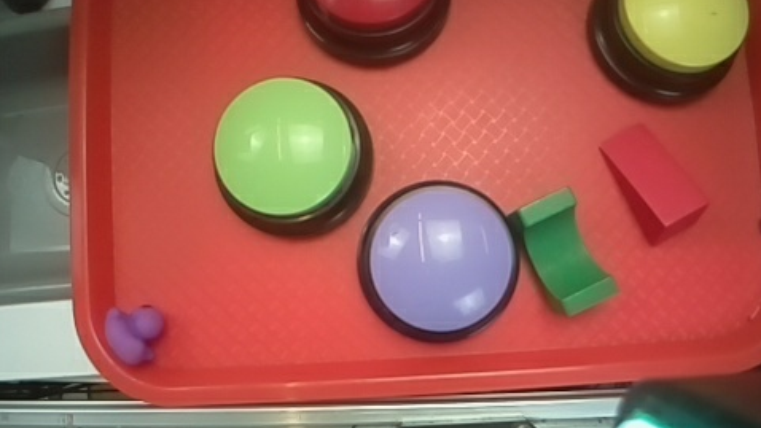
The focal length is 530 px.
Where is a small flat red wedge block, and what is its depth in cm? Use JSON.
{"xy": [656, 182], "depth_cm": 28.9}
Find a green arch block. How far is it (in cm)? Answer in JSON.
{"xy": [564, 252], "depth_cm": 29.2}
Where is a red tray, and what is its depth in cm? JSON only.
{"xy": [494, 80], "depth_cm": 30.6}
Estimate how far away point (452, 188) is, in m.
0.276
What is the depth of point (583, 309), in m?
0.277
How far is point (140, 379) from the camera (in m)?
0.302
